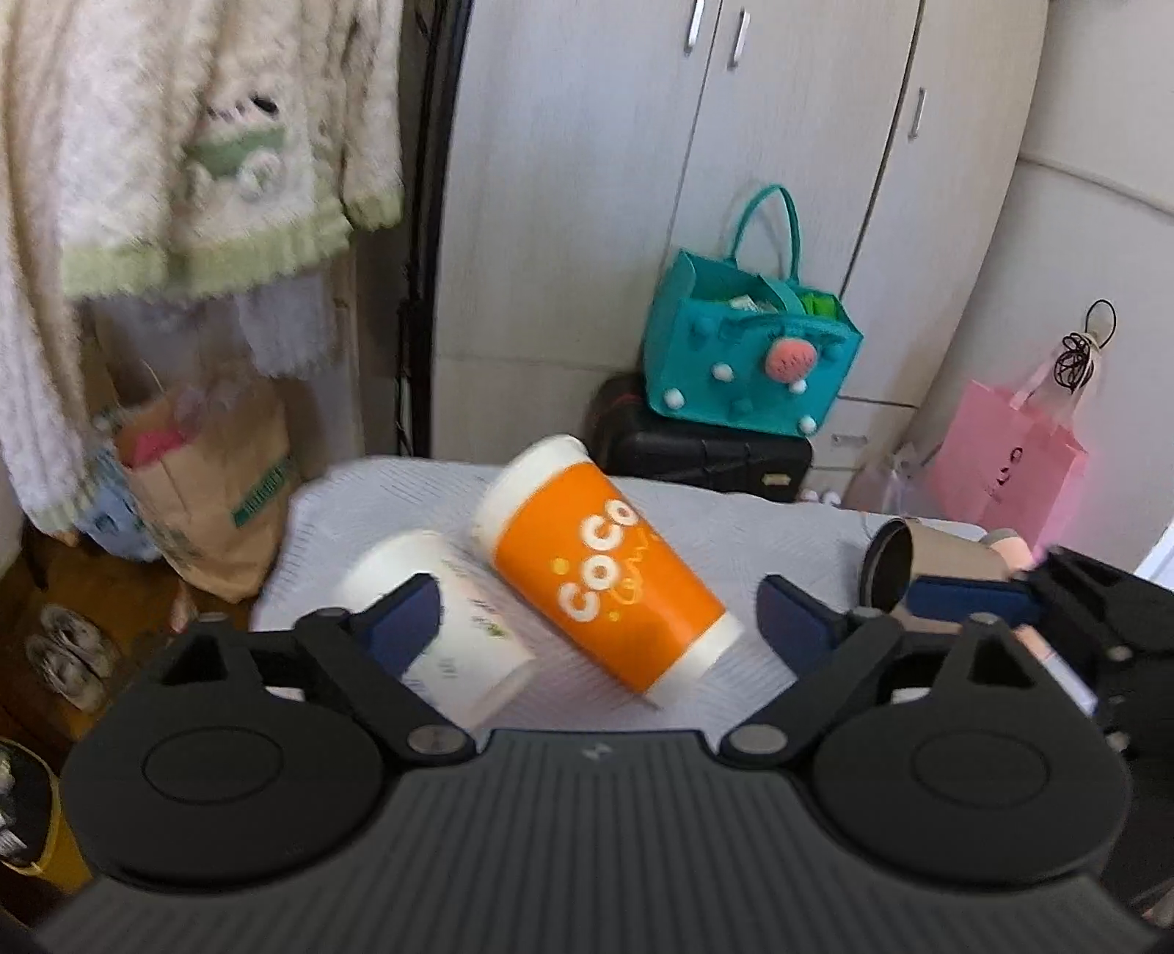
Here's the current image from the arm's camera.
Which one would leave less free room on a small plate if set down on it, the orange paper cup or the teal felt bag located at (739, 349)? The teal felt bag
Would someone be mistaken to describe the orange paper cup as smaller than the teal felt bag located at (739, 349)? No
